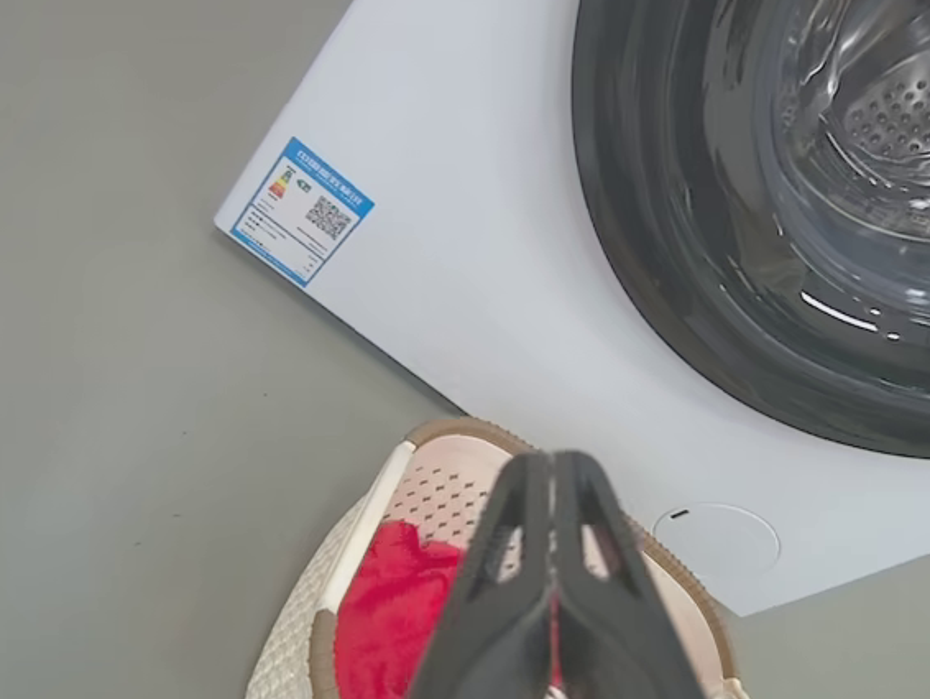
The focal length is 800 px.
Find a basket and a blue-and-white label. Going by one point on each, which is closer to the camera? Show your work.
Basket: at (444, 464), depth: about 52.0 cm
Blue-and-white label: at (306, 209), depth: about 57.2 cm
Comparison: 52.0 < 57.2
Answer: basket
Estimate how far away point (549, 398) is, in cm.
64.6
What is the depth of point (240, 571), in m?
0.51
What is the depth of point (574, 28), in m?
0.44
